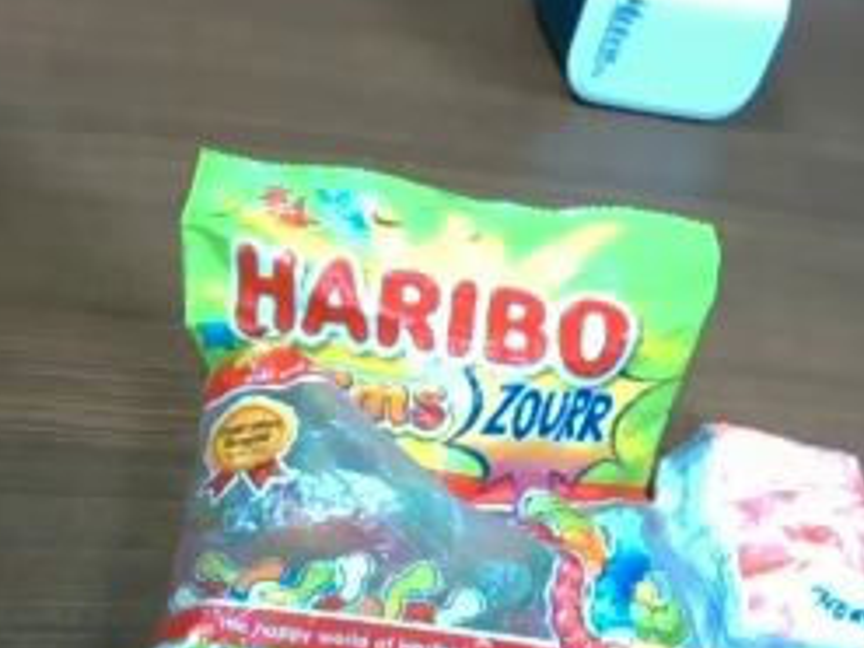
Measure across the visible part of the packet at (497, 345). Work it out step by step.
Actual span ≈ 13.1 cm
Endpoints: (188, 300), (679, 372)
Span in pixels = sqrt((679 - 188)^2 + (372 - 300)^2) = 496 px
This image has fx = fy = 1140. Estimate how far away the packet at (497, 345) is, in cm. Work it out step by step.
Depth = focal length * actual span / span in pixels = 1140 * 13.1 / 496 = 30.1 cm
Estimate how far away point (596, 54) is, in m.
0.462
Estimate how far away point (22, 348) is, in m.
0.315
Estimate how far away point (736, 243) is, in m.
0.430
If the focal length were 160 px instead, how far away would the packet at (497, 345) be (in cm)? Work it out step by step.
Depth = focal length * actual span / span in pixels = 160 * 13.1 / 496 = 4.2 cm
